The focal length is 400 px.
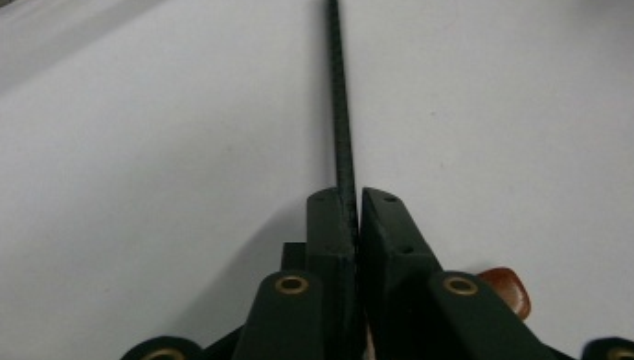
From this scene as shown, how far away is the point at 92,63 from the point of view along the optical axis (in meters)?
0.131

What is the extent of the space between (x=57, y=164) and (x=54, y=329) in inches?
1.82

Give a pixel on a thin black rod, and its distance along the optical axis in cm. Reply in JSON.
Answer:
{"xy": [342, 114], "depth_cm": 13.3}

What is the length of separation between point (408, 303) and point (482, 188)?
7.3 centimetres

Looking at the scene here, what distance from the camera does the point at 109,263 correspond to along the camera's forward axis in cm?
10.3

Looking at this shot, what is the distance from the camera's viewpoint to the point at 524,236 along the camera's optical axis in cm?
12.7

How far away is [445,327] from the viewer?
60mm

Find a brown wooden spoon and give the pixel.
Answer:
[506, 289]

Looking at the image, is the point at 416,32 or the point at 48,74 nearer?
the point at 48,74

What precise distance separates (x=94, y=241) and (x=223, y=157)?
0.139 feet

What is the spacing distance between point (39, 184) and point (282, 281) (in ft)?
0.275

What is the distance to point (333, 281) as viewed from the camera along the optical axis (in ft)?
0.248

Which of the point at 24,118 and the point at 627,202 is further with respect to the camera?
the point at 627,202

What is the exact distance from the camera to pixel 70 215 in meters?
0.107

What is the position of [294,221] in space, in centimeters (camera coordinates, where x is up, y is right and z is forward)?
(-1.2, -0.6, 11.7)

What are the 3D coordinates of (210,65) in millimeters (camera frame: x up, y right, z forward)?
(39, -37, 138)

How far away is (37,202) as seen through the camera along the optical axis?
107 mm

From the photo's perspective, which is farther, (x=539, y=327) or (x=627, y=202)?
(x=627, y=202)

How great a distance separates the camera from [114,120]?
4.81 inches
